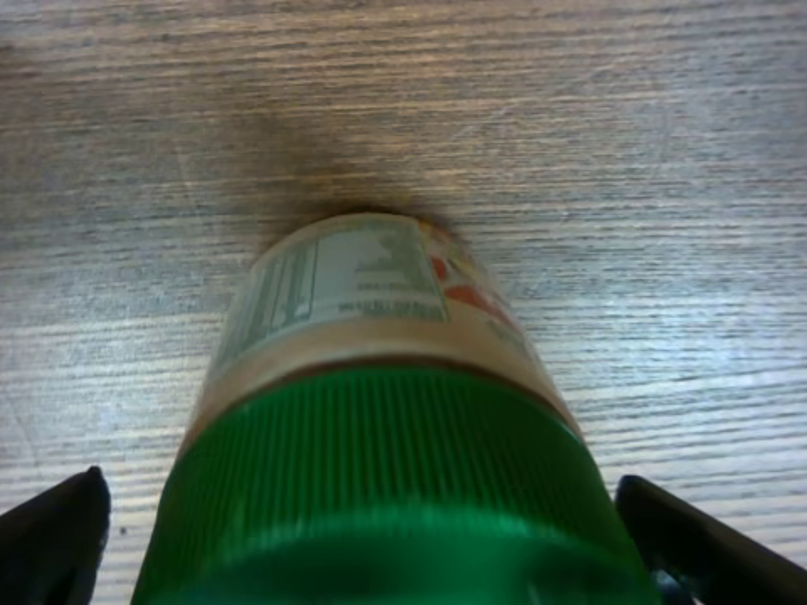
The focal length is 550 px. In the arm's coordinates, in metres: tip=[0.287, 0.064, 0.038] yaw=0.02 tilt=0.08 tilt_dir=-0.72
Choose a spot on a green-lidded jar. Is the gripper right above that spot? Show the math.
Green-lidded jar: at (385, 479)
Going straight down, the gripper lands at: (348, 346)
Offset right in the image ≈ 0.002 m
Offset up in the image ≈ 0.032 m (measured parallel to the ground, though from here the point appears below the landing spot)
Image right, in the arm's axes = (cos(yaw), sin(yaw)) = (cos(0.02), sin(0.02)) = (1.000, 0.020)
Image up, in the arm's axes = (-sin(yaw), cos(yaw)) = (-0.020, 1.000)
Move = offset right · image right + offset up · image up = 0.002 · (1.000, 0.020) + 0.032 · (-0.020, 1.000) = (0.001, 0.032) m
Goal = tip + move = (0.287, 0.064) + (0.001, 0.032) = (0.288, 0.096) m
Length of the move = √(0.001² + 0.032²) = 0.032 m
Lined up (within 0.02 m)? 0.032 ≥ 0.02, so no
